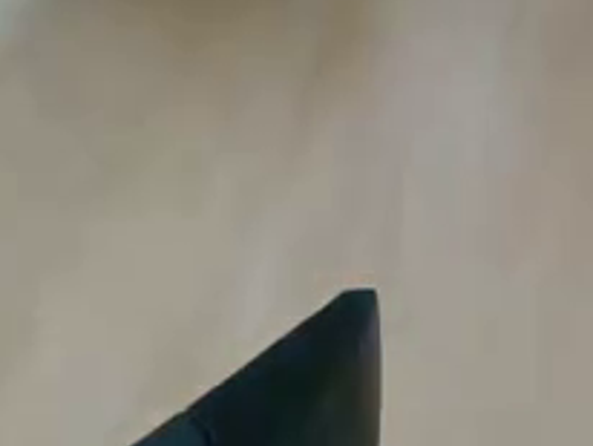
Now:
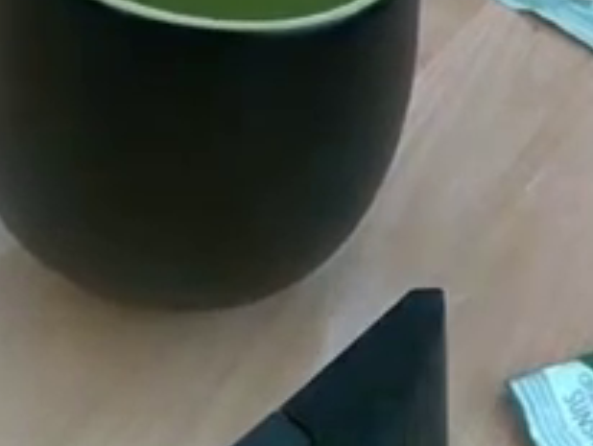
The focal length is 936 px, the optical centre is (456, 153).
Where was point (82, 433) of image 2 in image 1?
[200, 28]
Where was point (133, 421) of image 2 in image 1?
[240, 9]
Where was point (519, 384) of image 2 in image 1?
out of view
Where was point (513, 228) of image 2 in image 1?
out of view
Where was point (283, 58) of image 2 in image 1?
out of view
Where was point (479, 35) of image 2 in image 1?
out of view
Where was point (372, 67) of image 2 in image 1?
out of view
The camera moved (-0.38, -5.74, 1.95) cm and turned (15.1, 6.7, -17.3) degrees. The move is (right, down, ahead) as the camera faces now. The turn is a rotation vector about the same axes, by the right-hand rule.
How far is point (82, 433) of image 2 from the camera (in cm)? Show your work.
Match in image 1: (200, 28)
Lens distortion: small
With the camera's turn undone = (200, 28) rotated by (-15.1, -6.7, 17.3) degrees = (96, 183)
Parallax in y = 183 − 433 = -250 px
Pixels from centre = 183 − 153 = 30 px
Depth = (focal length × move down − pixels from centre × move ahead) ÷ parallax = (936 × (-5.74) − 30 × 1.95) ÷ (-250) = (-5372.64 − 58.5) ÷ (-250) = -5431.14 ÷ (-250) = 21.7 cm
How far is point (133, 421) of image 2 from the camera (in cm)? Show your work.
Match in image 1: (240, 9)
Lens distortion: small
With the camera's turn undone = (240, 9) rotated by (-15.1, -6.7, 17.3) degrees = (143, 177)
Parallax in y = 177 − 421 = -244 px
Pixels from centre = 177 − 153 = 24 px
Depth = (focal length × move down − pixels from centre × move ahead) ÷ parallax = (936 × (-5.74) − 24 × 1.95) ÷ (-244) = (-5372.64 − 46.8) ÷ (-244) = -5419.44 ÷ (-244) = 22.2 cm
